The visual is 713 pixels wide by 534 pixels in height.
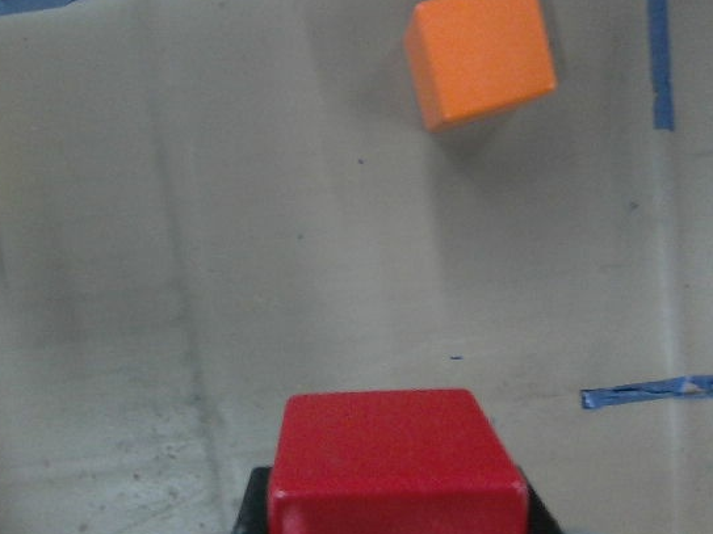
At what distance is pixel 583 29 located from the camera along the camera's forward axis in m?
0.306

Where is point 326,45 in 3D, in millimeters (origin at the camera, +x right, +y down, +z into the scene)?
(-15, -109, 302)

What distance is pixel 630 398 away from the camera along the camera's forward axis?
328 mm

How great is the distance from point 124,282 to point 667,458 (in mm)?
305

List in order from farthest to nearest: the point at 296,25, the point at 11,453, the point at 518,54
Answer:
the point at 11,453 > the point at 296,25 > the point at 518,54

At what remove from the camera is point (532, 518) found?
0.394ft

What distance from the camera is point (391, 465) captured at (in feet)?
0.394

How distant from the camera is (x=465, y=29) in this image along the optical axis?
25.6 cm

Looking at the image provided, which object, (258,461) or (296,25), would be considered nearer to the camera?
(296,25)

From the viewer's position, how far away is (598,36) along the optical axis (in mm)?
306

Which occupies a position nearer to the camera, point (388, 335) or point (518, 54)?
point (518, 54)

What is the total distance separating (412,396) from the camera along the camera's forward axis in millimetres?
152

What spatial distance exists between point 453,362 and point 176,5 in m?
0.227

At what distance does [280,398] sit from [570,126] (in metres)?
0.204

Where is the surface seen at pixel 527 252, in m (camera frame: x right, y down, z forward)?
(0.088, -0.007, 0.318)

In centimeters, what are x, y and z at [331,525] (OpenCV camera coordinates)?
(-0.5, 4.8, 11.3)

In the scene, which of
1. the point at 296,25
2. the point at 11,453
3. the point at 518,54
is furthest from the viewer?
the point at 11,453

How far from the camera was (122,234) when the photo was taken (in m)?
0.310

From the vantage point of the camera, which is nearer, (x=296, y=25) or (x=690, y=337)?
(x=296, y=25)

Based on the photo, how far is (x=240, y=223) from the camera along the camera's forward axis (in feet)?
1.020

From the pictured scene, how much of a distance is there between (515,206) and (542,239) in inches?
0.88

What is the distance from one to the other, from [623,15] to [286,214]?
0.193m

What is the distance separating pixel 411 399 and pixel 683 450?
25.4cm
